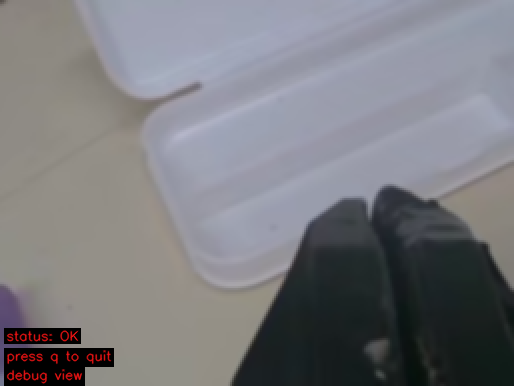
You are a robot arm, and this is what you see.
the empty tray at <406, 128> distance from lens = 296 mm
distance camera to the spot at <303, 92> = 322 mm
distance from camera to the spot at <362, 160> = 290 mm
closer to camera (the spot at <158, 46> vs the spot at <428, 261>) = the spot at <428, 261>
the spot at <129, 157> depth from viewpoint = 320 mm
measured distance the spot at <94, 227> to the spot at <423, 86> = 149 mm
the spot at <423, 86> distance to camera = 308 mm
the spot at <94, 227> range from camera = 300 mm
